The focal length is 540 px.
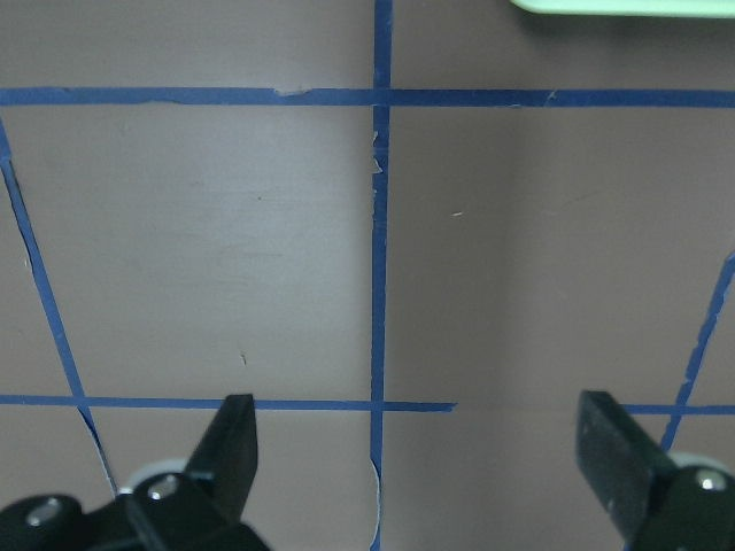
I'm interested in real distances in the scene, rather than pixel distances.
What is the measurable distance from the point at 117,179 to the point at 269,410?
8.11 inches

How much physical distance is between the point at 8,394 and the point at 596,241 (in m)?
0.46

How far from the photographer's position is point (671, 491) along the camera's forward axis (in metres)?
0.10

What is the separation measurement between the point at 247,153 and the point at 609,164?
224mm

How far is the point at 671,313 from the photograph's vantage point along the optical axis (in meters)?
0.38

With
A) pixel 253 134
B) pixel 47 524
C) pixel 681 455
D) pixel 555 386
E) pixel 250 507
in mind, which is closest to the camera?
pixel 47 524

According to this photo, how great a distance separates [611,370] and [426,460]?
0.547ft

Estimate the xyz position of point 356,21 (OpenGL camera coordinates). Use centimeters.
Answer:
(-1.1, 14.0, -29.7)

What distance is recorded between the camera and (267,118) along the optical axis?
322mm

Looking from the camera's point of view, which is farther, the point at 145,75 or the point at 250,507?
the point at 250,507

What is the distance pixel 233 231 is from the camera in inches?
13.96

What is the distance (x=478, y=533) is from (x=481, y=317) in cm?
23.6

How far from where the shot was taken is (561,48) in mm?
302

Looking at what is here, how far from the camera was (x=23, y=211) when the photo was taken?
351mm

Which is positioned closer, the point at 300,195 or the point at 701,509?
the point at 701,509

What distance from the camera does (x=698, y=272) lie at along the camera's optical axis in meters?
0.37

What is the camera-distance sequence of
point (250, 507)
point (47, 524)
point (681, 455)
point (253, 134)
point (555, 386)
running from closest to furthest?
point (47, 524) < point (253, 134) < point (555, 386) < point (681, 455) < point (250, 507)

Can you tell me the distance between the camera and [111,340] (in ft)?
1.31

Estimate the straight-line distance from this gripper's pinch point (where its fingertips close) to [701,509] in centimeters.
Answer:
8.2

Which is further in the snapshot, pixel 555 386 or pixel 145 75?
pixel 555 386

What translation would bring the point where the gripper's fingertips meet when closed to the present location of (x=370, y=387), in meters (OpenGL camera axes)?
(-0.016, -0.050, -0.257)

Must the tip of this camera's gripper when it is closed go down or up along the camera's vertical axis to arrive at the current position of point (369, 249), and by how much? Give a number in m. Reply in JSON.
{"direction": "up", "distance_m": 0.055}

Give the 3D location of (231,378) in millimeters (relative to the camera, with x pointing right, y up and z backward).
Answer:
(-112, -81, -412)

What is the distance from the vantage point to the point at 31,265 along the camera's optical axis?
370mm

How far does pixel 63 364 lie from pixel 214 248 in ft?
0.54

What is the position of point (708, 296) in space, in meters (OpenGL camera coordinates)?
(0.232, -0.016, -0.376)

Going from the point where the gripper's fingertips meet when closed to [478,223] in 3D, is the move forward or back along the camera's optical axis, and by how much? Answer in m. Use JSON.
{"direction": "forward", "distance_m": 0.193}
